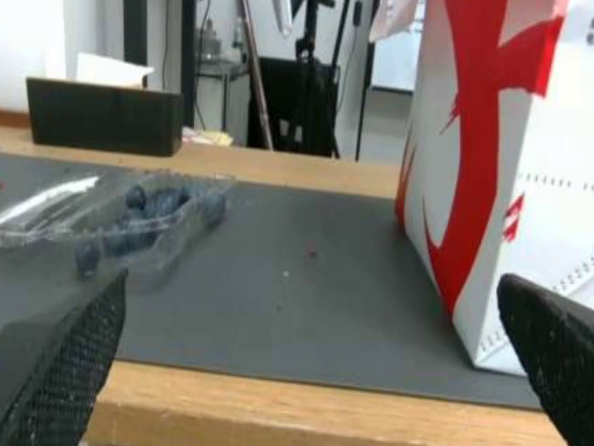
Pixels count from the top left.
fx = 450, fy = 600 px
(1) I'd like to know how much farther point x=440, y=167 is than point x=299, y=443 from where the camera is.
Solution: 13 centimetres
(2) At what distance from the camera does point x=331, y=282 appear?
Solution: 38 centimetres
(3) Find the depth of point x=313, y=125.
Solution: 206 centimetres
